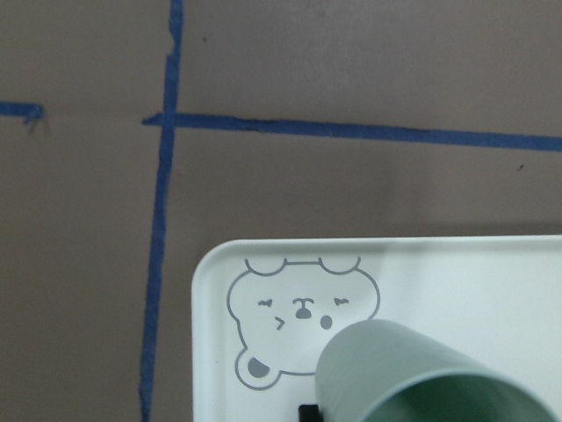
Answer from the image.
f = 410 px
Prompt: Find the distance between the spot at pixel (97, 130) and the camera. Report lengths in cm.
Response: 28.0 cm.

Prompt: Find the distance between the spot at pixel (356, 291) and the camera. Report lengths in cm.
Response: 27.4 cm.

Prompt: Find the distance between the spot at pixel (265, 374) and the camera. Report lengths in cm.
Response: 27.6 cm.

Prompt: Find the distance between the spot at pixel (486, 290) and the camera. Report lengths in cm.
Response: 27.3 cm.

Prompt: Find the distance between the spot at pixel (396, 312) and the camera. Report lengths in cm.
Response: 27.4 cm.

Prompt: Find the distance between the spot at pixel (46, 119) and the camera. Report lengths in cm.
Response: 28.0 cm.

